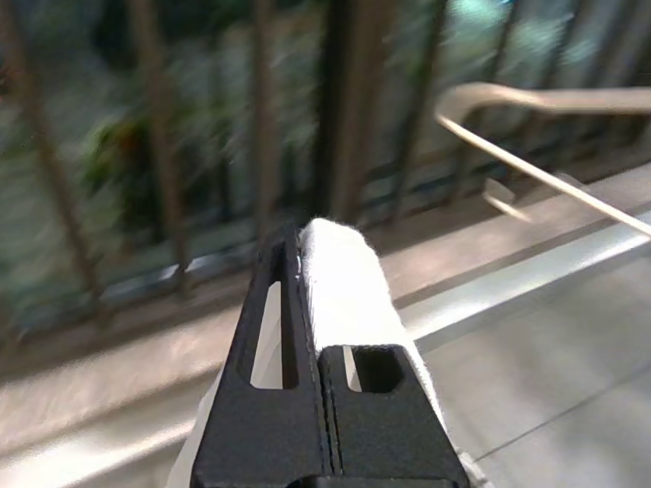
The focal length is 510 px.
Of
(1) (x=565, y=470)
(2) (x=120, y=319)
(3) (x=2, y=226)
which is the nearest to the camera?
(3) (x=2, y=226)

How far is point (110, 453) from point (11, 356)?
265mm

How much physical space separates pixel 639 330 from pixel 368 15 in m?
1.03

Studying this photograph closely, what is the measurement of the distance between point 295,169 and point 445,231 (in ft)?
1.21

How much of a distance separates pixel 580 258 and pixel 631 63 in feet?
1.47

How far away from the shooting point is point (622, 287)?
1346 mm

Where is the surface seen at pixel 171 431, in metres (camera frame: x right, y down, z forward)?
(-0.274, 0.335, 0.866)

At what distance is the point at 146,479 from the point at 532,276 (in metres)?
0.91

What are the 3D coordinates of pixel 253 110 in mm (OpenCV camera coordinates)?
(-90, -166, 632)

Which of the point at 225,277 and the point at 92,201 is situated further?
the point at 225,277

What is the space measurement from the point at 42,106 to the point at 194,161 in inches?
7.76

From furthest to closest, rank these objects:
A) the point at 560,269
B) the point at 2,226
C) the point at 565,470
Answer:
the point at 560,269
the point at 565,470
the point at 2,226

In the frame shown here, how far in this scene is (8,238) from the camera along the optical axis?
572mm

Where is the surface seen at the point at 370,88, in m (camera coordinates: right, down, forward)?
(0.057, -0.206, 0.696)

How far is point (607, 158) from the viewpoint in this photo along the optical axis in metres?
1.14

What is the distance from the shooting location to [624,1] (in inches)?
34.15

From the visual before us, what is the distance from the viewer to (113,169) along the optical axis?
0.59 m

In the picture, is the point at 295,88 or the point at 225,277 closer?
the point at 295,88

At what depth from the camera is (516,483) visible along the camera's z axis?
3.149 ft

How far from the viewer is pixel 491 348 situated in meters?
1.17

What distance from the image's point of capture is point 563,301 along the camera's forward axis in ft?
4.23

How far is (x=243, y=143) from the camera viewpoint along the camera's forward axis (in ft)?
2.20

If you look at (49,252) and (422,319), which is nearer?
(49,252)
